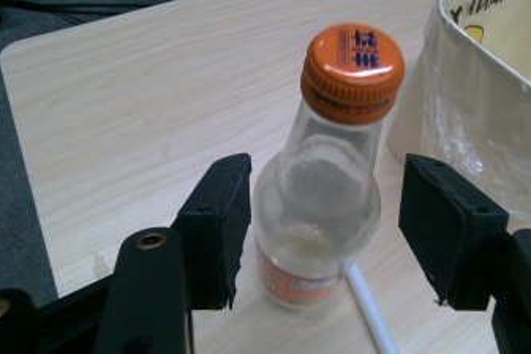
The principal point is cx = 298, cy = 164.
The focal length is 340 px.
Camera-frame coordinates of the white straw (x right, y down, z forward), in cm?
(5.6, 11.4, 24.6)
